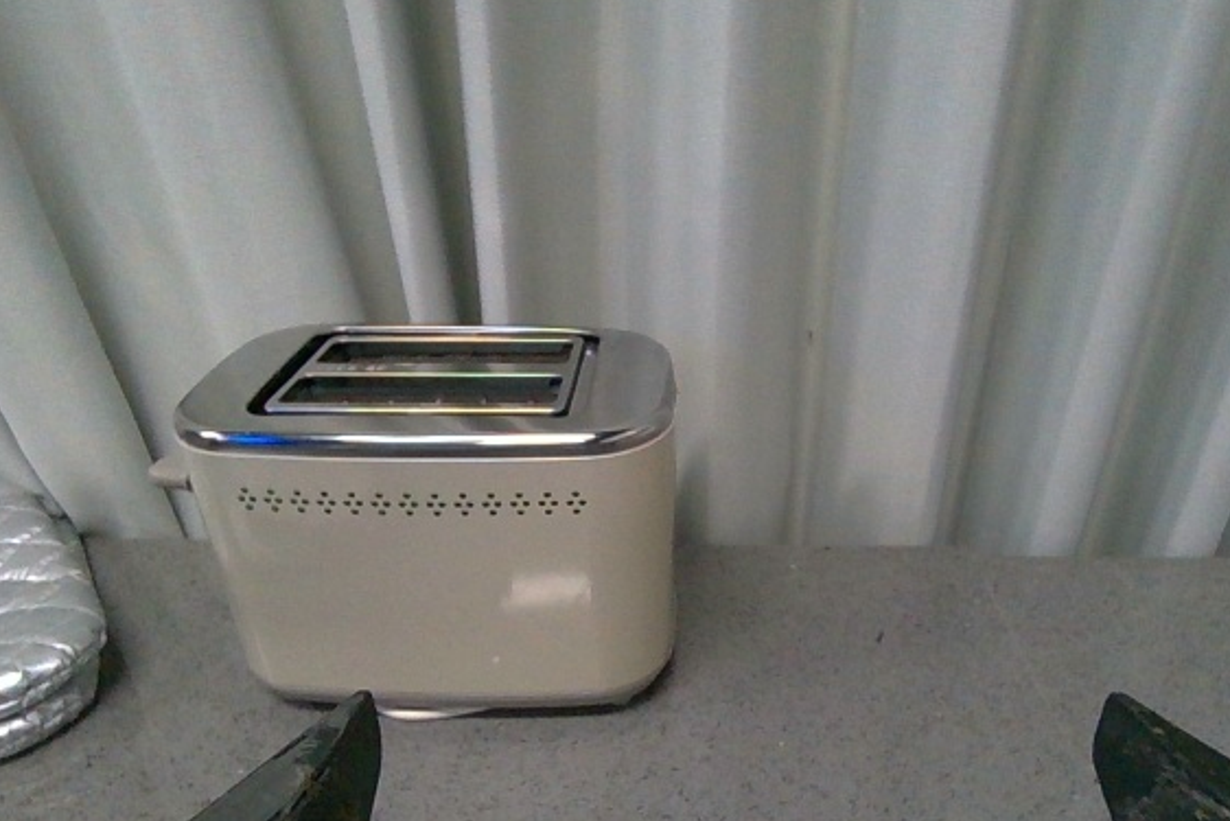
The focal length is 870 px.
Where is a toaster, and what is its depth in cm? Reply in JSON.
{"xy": [436, 504], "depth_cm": 41.4}
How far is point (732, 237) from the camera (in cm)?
55.0
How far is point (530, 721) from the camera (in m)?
0.495
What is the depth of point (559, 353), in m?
0.496
